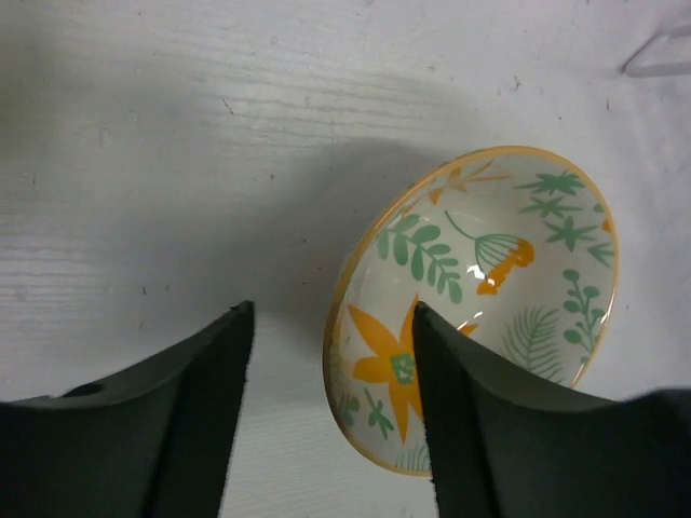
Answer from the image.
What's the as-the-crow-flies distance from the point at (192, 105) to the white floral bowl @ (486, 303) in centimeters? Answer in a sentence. The point at (192, 105) and the white floral bowl @ (486, 303) sit about 14.3 centimeters from each other.
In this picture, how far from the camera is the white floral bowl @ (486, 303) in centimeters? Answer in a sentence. The white floral bowl @ (486, 303) is at a depth of 19.1 centimeters.
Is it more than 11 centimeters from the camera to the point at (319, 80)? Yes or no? Yes.
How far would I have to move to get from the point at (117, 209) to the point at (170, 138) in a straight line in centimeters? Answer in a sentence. As the crow flies, the point at (117, 209) to the point at (170, 138) is 2.8 centimeters.
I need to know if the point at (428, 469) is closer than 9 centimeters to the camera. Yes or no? No.
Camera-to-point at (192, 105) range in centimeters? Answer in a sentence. From the lens, the point at (192, 105) is about 13.3 centimeters away.
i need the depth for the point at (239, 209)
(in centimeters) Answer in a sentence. From the lens, the point at (239, 209) is about 14.9 centimeters away.
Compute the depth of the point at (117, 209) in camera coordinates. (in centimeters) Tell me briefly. The depth of the point at (117, 209) is 13.4 centimeters.
